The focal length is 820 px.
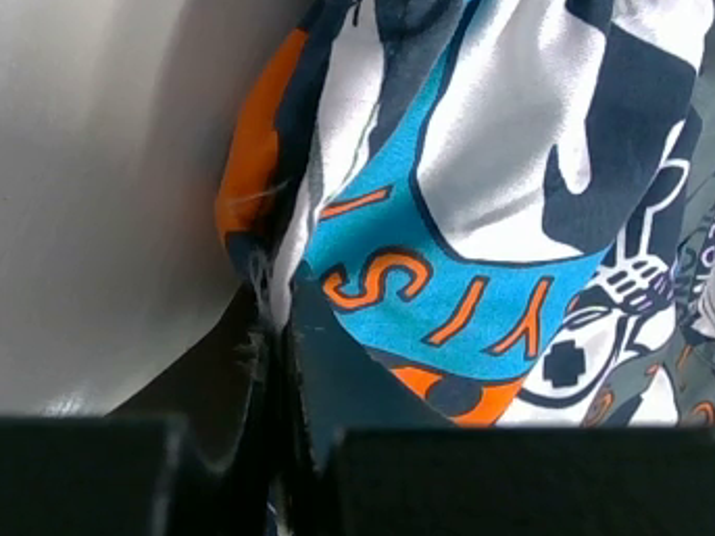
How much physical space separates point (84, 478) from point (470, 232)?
109 mm

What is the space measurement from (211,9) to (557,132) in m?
0.06

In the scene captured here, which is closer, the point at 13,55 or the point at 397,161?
the point at 13,55

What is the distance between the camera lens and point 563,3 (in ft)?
0.43

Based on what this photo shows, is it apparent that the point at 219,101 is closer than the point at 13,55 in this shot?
No

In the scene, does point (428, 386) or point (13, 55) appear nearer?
point (13, 55)

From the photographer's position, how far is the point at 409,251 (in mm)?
134

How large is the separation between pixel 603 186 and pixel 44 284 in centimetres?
9.7

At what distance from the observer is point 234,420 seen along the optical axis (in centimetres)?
8.1

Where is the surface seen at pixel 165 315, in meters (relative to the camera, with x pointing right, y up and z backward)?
(-0.033, -0.008, -0.136)

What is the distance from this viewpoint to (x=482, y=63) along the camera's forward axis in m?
0.13

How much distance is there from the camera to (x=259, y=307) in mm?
120

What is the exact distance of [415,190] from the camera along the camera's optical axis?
130 millimetres

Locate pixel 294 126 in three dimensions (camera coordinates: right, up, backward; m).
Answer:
(-0.009, 0.020, -0.115)

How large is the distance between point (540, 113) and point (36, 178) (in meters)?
0.08

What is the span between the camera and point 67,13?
101 millimetres

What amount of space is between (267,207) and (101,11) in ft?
0.12

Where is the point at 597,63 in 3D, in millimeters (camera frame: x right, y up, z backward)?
(40, 34, -137)

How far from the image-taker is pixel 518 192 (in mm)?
138

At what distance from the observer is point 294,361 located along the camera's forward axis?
98mm

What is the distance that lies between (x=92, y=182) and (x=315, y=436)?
5.9cm
